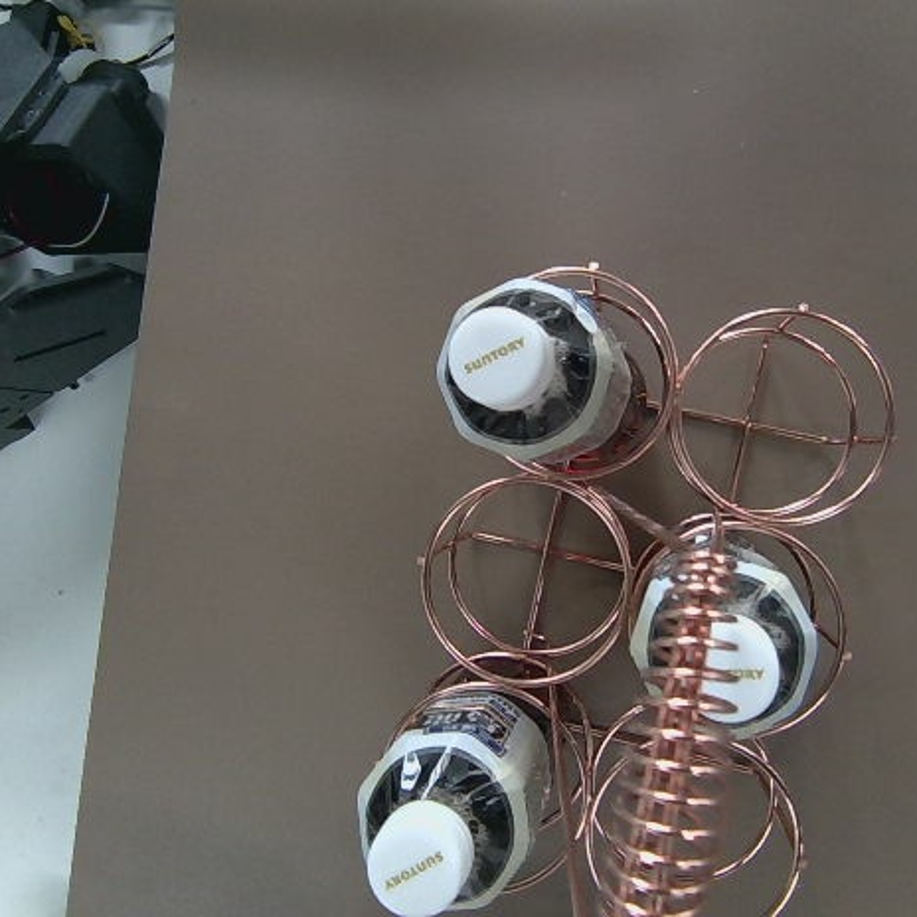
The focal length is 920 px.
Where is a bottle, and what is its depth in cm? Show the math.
Position in the image: (449, 803)
Opposite edges: (386, 754), (521, 860)
Size in pixels = √((521 - 386)² + (860 - 754)²) = 172 px
Actual size ≈ 6.0 cm
Distance = focal length · actual size / size in pixels = 920 · 6.0 / 172 = 32.1 cm
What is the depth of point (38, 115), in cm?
47.2
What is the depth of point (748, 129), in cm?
48.0
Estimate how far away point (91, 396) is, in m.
0.610
